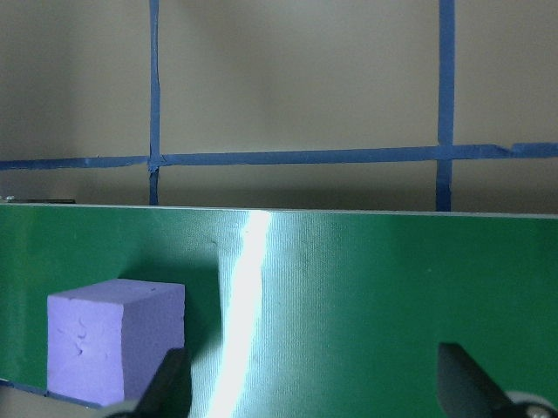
Determine the additional camera distance of point (134,179) over point (335,397). [millimetres] A rough figure will do. Reply in plain English.
Roughly 131mm.
Which one is less deep in the scene, point (153,82) or point (209,388)? Reply in plain English.
point (209,388)
Now find how far point (92,335) is from point (252,365). [millimetres] A rough figure will do. Reply in plain English.
About 99mm, straight-line.
